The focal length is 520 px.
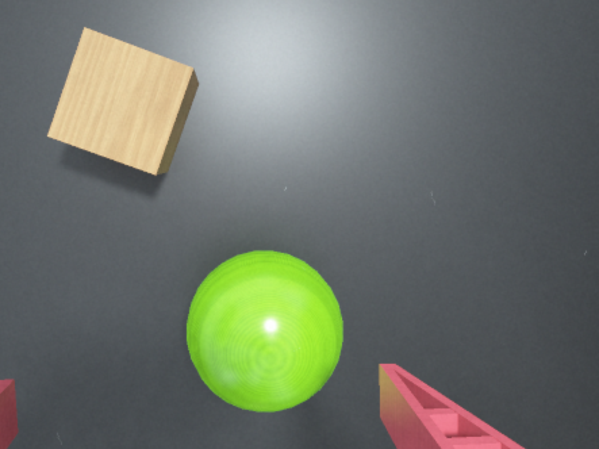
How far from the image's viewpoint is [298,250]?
260mm

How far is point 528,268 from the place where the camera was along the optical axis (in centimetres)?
27.7

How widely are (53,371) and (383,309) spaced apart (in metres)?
0.166

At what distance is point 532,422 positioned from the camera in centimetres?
28.8

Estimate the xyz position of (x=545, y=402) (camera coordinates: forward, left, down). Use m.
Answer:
(0.288, -0.125, 0.091)

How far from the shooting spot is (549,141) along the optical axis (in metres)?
0.270

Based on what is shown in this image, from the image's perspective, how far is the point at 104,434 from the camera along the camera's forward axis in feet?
0.845

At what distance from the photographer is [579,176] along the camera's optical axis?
10.82 inches

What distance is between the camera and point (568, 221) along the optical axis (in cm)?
27.7

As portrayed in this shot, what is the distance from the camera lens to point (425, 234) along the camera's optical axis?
0.268 metres

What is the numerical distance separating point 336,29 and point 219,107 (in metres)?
0.067

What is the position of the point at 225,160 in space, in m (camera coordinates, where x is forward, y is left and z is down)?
(0.249, 0.036, -0.031)

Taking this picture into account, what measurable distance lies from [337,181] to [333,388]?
0.104 m
